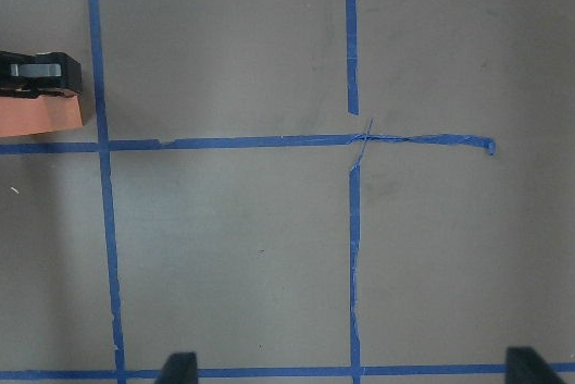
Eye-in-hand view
Prompt: The orange block: lateral and vertical shift needed to align the TCP (mm)?
Response: left: 279 mm, up: 82 mm

Prompt: Distance of the orange block from the lens (mm)?
Response: 439 mm

